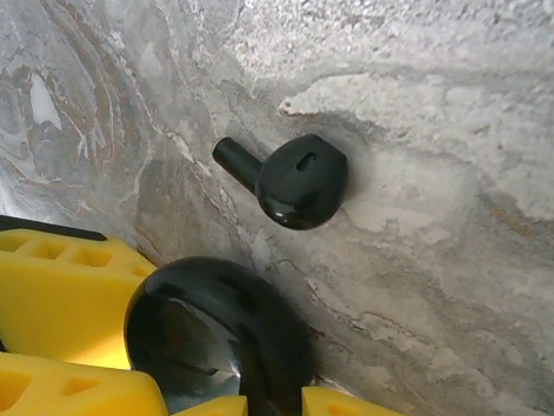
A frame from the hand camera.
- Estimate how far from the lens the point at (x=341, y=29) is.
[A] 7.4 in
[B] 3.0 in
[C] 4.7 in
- B
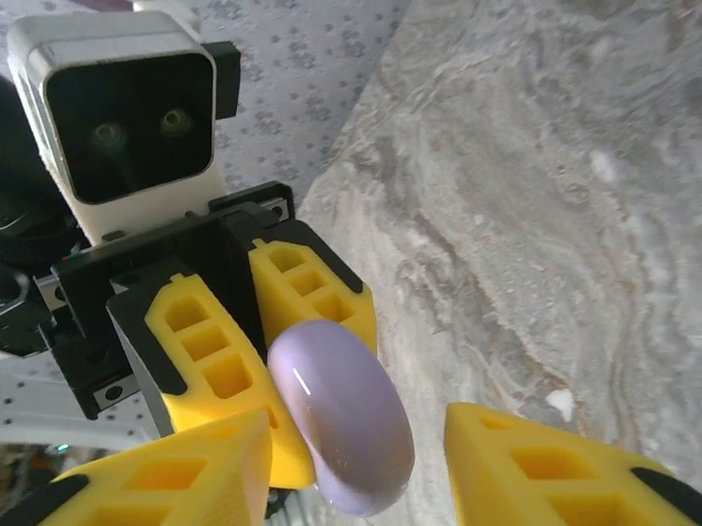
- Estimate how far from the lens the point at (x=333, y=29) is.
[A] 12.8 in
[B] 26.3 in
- B
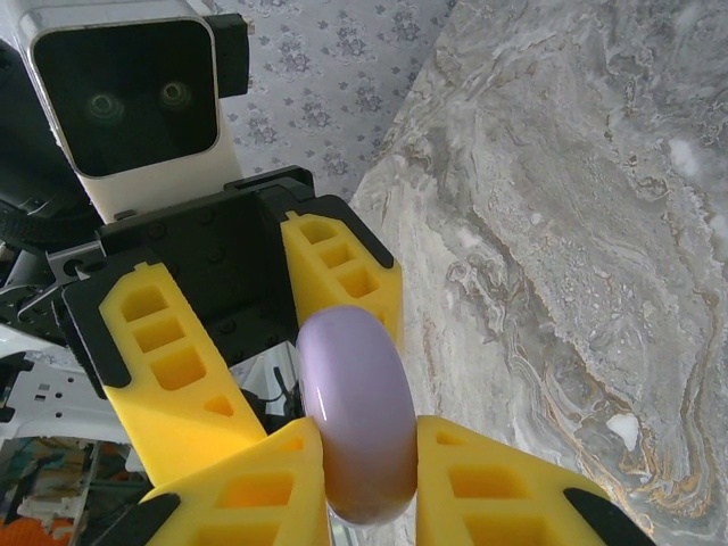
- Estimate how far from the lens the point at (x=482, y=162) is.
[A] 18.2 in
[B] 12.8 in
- A
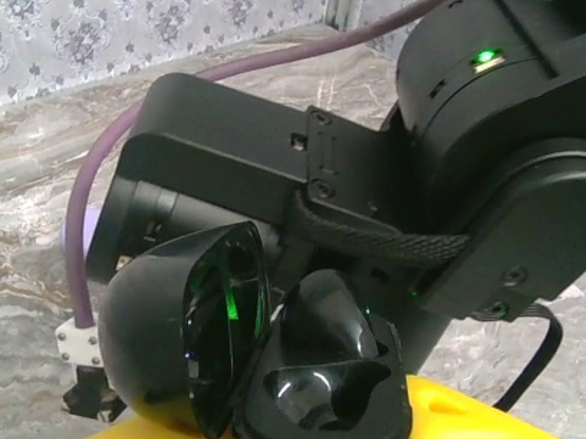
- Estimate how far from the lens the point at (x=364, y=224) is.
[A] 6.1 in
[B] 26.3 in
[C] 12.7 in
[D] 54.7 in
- A
